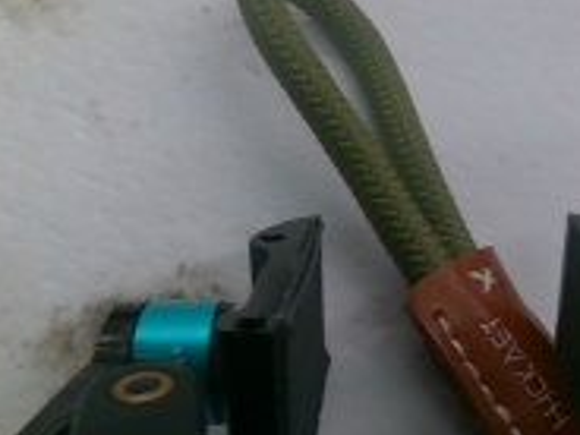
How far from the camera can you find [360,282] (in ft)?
0.380

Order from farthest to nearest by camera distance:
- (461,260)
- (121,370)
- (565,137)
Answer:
(565,137)
(461,260)
(121,370)

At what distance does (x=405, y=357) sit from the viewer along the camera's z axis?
0.110 metres

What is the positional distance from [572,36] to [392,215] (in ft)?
0.205

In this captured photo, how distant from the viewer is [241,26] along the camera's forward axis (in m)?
0.139

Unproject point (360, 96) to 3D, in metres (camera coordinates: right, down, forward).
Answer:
(0.014, -0.023, 0.132)

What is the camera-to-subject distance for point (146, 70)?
0.134 metres

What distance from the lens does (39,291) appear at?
0.115 meters

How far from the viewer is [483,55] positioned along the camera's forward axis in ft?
0.447

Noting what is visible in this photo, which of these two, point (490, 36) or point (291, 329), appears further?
point (490, 36)

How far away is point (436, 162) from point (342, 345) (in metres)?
0.039

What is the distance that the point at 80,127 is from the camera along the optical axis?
129 mm

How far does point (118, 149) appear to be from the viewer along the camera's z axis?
12.7 cm

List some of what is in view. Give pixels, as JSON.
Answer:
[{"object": "keychain strap", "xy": [364, 127]}]

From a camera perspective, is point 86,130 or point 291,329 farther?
point 86,130

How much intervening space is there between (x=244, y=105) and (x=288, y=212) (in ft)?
0.077

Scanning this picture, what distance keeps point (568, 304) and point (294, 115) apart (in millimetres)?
62

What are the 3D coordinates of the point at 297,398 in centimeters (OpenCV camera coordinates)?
(0.1, 2.1, 7.7)
